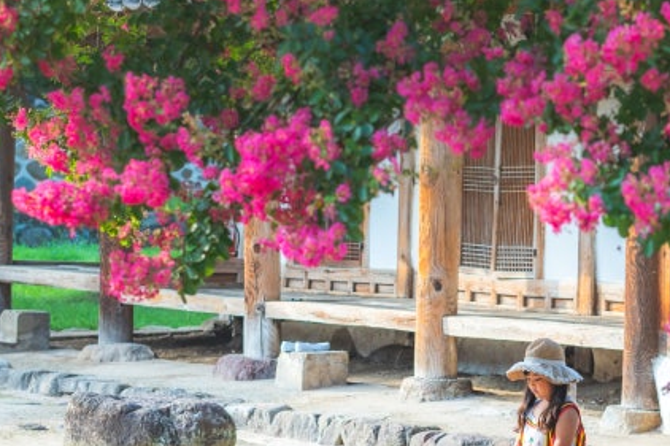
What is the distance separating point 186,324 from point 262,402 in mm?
11256

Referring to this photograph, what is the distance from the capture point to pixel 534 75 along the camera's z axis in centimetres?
525

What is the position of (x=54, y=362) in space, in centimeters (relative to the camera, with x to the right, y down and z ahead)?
(-321, 160, 2013)

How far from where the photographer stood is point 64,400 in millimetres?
17987

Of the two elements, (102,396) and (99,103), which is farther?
(102,396)

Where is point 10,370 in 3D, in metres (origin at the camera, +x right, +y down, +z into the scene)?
(-3.57, 1.62, 19.32)

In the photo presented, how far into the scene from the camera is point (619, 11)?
4989 mm

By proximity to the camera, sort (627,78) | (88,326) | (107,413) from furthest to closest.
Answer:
(88,326), (107,413), (627,78)

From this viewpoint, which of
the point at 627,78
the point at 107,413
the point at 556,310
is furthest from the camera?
the point at 556,310

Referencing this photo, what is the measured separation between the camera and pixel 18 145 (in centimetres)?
2714

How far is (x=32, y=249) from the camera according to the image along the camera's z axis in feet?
110

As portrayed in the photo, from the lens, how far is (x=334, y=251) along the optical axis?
17.0 feet

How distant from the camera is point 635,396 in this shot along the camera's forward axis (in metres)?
14.2

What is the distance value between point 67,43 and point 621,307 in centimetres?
1043

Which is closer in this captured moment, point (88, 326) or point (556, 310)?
point (556, 310)

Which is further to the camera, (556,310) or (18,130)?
(556,310)

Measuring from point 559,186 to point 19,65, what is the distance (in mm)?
1712

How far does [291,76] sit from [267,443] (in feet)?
33.5

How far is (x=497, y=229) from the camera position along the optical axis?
1743cm

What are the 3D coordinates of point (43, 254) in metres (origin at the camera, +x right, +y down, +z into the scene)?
(-5.46, 0.60, 32.97)

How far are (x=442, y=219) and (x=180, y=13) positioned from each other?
10068 mm

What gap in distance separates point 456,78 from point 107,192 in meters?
1.13

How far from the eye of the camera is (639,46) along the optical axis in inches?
191
